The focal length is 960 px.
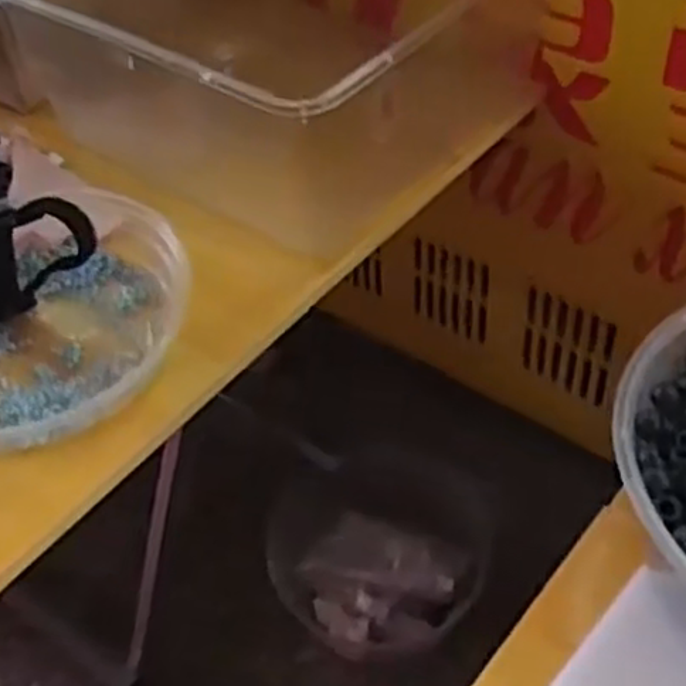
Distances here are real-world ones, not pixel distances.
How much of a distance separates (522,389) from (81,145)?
0.676 meters

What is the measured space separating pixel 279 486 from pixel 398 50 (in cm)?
71.8

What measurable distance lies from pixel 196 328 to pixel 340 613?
24.30 inches

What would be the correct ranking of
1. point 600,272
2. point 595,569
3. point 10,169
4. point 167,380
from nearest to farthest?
point 595,569 < point 167,380 < point 10,169 < point 600,272

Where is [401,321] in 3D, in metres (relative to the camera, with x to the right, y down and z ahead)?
(0.083, -0.031, 1.371)

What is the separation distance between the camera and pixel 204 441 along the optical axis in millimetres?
1165

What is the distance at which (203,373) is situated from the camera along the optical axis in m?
0.626

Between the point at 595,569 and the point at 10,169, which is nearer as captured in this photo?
the point at 595,569

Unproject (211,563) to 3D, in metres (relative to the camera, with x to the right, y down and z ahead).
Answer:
(-0.159, 0.266, 1.157)

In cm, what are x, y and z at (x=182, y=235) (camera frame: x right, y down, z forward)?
(-11.0, -7.3, 65.0)

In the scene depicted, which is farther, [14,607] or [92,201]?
[14,607]

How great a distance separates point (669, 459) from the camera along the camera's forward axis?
0.493 meters

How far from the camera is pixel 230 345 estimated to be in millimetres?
641

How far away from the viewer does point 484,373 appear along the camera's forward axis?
1298 mm

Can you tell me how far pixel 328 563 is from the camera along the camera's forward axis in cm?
115.7

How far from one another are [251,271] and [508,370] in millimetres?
671

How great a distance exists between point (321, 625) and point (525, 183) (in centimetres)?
57.0

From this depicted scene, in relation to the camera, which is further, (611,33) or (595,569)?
(611,33)

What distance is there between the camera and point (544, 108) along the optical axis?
0.856 meters

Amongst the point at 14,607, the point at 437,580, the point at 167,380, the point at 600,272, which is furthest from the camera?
the point at 14,607

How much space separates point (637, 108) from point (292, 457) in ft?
2.034

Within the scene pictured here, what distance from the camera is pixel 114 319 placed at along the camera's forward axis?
0.672 meters

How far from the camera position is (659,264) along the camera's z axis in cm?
87.6
